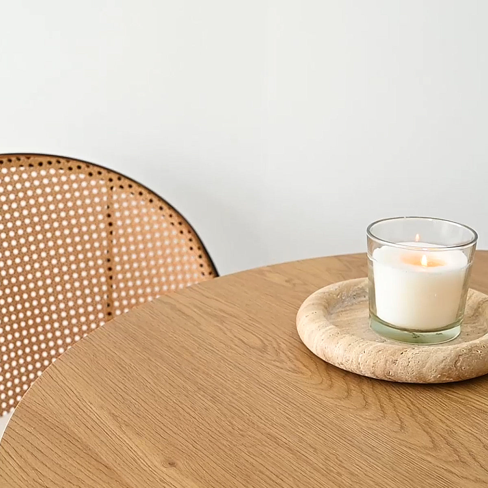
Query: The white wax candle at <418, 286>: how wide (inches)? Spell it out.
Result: three inches
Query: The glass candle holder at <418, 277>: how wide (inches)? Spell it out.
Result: three inches
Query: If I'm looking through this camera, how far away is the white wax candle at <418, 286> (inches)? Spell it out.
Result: thirty-two inches
